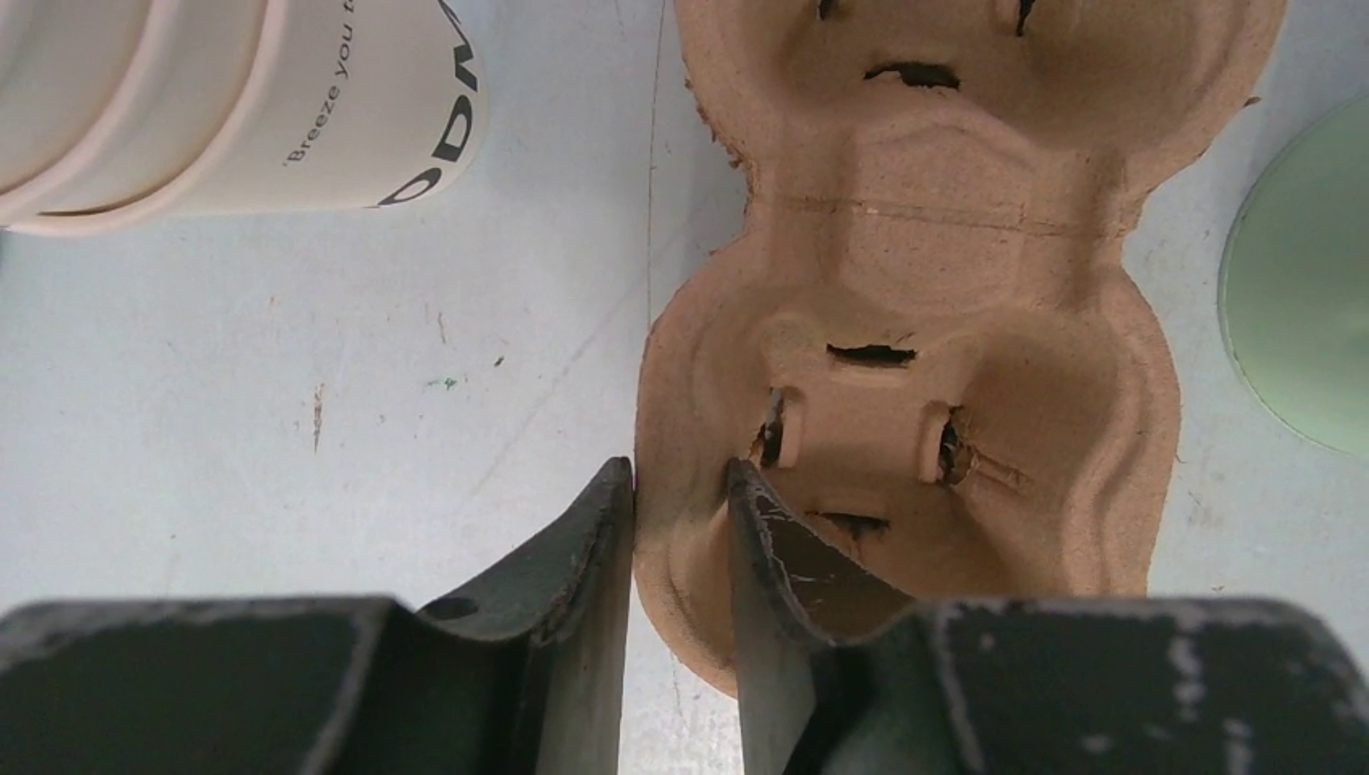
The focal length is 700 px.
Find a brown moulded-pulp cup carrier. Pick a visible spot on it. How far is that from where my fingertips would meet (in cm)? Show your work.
Where the fingertips would meet: pixel (680, 473), depth ≈ 14.9 cm
Brown moulded-pulp cup carrier: pixel (969, 325), depth ≈ 14.1 cm
Forward = object depth - fingertip depth = 14.1 - 14.9 = -0.8 cm
Right of the fingertips ≈ 5.9 cm
Down from the fingertips ≈ -3.1 cm
Straight-line distance = sqrt(forward^2 + right^2 + down^2) = sqrt((-0.8)^2 + 5.9^2 + (-3.1)^2) = 6.7 cm
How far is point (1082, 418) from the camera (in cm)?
13.7
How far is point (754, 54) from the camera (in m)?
0.129
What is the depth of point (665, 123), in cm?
20.2
